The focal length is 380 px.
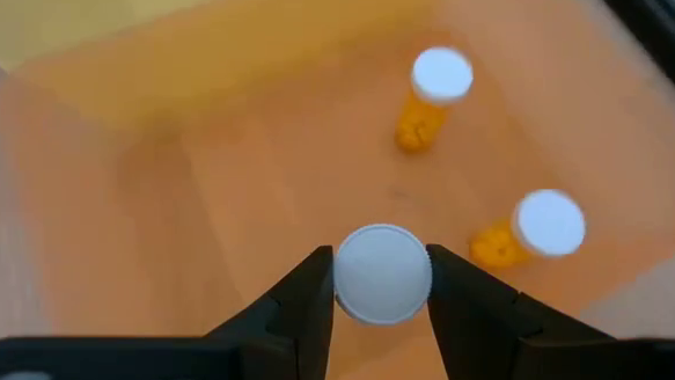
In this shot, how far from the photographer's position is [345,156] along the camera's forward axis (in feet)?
0.721

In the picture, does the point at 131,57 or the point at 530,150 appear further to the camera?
the point at 530,150

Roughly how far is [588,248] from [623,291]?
2.7 cm

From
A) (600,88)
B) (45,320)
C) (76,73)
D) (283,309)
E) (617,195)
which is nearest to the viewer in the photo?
(283,309)

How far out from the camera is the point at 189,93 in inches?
8.30

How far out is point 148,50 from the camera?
0.174 metres

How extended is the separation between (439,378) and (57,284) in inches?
7.93

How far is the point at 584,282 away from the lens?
0.649 ft

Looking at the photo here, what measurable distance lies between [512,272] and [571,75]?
13.8cm

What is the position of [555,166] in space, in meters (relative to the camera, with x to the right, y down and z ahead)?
(0.129, -0.014, 0.219)

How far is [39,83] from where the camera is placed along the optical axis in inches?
6.45

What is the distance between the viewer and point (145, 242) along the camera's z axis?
20.2cm

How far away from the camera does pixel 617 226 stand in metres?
0.208

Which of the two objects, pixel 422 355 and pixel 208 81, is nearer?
pixel 422 355

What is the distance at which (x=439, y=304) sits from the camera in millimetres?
90

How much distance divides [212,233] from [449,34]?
7.71 inches

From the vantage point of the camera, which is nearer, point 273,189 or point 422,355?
point 422,355

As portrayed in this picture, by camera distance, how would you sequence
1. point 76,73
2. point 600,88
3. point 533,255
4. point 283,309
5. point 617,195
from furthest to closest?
point 600,88 > point 617,195 > point 76,73 > point 533,255 > point 283,309

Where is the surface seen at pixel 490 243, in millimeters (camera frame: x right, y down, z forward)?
(78, 27, 189)

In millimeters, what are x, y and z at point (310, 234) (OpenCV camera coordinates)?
(-15, 24, 205)

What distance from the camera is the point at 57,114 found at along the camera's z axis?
226 millimetres

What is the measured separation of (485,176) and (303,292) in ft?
0.568

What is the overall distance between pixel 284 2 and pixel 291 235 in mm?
118
